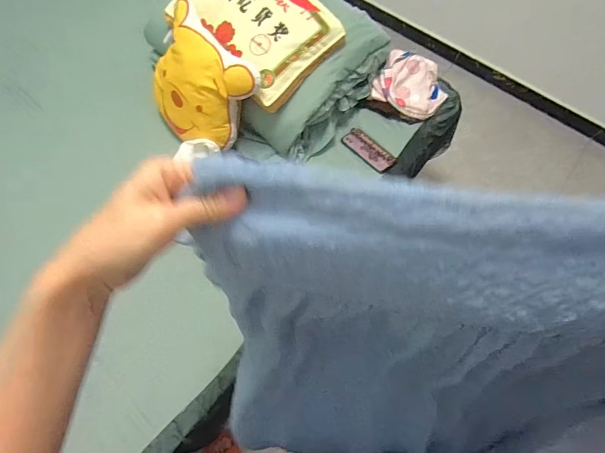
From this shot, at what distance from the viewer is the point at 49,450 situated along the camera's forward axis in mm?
244

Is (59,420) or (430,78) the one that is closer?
(59,420)

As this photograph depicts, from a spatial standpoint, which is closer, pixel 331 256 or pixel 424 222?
pixel 424 222

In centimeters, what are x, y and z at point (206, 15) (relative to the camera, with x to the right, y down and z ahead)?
(-26.6, -58.2, 97.4)

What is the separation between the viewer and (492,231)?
0.222m

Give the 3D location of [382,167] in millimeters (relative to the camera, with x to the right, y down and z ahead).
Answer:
(232, -175, 1080)

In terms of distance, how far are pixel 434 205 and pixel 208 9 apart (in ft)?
3.323

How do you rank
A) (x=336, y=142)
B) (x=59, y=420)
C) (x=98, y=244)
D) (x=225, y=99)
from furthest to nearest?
(x=336, y=142), (x=225, y=99), (x=59, y=420), (x=98, y=244)

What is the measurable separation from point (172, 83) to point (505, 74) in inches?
82.05

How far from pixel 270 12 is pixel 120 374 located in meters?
0.935

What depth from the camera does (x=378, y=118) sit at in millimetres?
1160

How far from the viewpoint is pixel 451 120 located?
4.148ft

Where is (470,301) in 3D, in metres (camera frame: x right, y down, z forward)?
(0.111, 0.050, 0.252)

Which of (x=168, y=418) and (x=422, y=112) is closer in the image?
(x=168, y=418)

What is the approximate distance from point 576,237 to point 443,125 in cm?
111.4

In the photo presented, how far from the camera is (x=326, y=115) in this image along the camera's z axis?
40.75 inches

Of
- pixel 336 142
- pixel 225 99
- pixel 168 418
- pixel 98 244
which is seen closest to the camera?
pixel 98 244

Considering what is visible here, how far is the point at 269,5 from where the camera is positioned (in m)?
0.939

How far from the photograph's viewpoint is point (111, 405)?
71.3 centimetres

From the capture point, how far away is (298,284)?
0.292 meters

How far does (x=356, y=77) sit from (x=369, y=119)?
5.38 inches

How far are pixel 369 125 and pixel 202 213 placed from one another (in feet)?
3.266

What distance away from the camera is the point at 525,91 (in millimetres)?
2210
